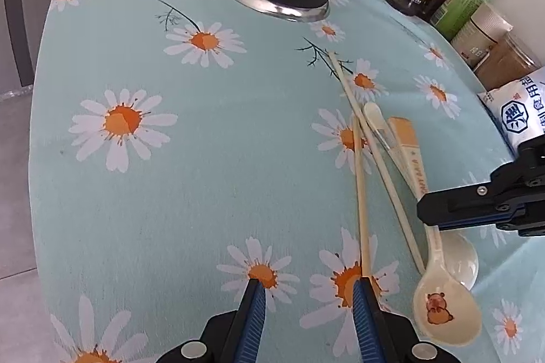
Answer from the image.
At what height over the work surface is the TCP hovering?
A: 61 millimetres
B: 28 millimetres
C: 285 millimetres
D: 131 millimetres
B
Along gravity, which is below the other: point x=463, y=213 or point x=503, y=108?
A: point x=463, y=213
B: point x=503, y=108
B
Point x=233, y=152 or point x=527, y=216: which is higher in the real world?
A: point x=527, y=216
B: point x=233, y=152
A
